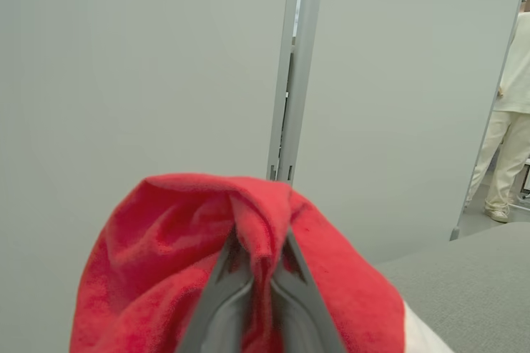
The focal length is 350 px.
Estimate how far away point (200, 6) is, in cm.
55.7
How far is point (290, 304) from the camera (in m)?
0.073
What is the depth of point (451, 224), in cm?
137.5
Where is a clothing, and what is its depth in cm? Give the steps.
Location: (515, 128)
Opposite edges: (488, 209), (519, 113)
Apparent span = sqrt((519 - 488)^2 + (209 - 113)^2) = 101 px
True span ≈ 72.1 cm
Depth = focal length * true span / apparent span = 350 * 72.1 / 101 = 249.9 cm
